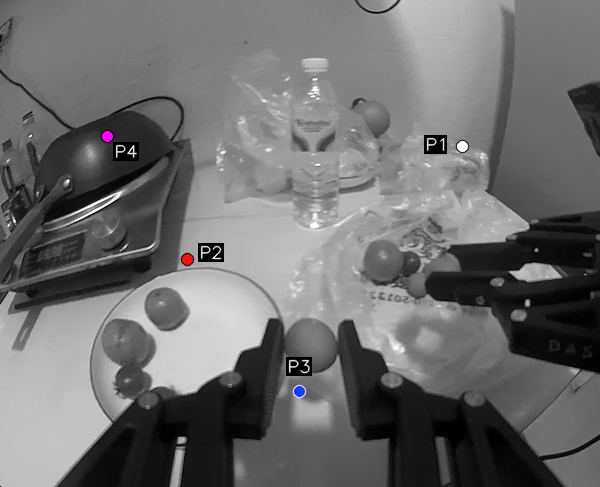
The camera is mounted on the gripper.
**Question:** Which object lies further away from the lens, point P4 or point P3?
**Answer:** Checking point P4 against point P3, the farther from the camera turns out to be point P4.

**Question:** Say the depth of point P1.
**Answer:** The z-distance from the camera to point P1 is 32.0cm.

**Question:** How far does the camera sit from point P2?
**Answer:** From where the picture was taken, point P2 is about 33.2cm away.

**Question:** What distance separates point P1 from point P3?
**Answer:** The distance of point P1 from point P3 is about 36.7cm.

